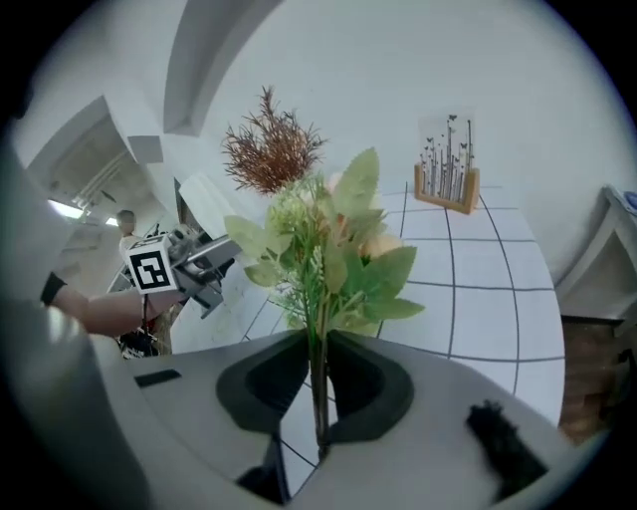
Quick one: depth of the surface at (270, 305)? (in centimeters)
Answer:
about 22.8 centimeters
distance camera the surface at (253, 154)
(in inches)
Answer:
about 10.0 inches
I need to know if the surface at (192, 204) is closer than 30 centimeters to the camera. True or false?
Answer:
true
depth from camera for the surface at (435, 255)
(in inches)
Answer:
about 6.1 inches
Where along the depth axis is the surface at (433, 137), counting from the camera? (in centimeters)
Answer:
about 15.5 centimeters
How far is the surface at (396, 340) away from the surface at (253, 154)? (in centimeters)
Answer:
about 37.5 centimeters
